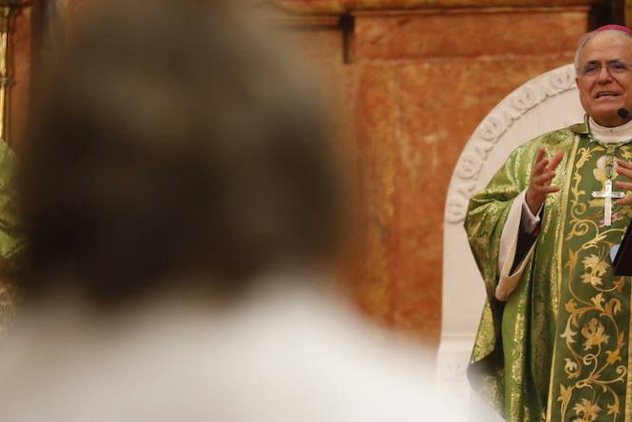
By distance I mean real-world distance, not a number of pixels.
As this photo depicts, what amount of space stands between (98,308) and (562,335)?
9673 millimetres

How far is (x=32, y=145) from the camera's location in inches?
104

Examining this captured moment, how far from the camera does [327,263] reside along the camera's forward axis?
2641 millimetres

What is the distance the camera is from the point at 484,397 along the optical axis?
494 inches

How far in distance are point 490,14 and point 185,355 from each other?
44.7 feet

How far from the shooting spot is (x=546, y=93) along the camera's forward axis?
14145 millimetres

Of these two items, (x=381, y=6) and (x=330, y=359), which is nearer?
(x=330, y=359)

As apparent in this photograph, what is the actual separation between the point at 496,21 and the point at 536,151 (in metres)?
3.74

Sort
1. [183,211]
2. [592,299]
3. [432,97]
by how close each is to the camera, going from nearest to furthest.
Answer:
[183,211], [592,299], [432,97]

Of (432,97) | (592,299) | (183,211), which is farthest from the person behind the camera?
(432,97)

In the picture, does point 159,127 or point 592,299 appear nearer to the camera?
point 159,127

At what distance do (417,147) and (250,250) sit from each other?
13.4 metres

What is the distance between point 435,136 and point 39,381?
1339 cm

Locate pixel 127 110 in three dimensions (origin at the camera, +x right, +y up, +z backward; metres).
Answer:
(-0.12, 0.07, -2.59)

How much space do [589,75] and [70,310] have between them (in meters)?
9.55

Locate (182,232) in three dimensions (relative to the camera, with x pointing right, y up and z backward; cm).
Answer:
(-9, -1, -257)

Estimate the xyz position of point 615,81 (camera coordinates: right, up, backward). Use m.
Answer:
(0.92, 0.40, -12.04)

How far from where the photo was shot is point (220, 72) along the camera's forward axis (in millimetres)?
2601

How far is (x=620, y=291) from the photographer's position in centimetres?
1213

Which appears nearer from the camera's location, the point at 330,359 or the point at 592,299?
the point at 330,359

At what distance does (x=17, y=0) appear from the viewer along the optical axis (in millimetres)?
13348

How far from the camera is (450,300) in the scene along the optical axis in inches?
558

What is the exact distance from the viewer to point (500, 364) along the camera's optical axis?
1239cm
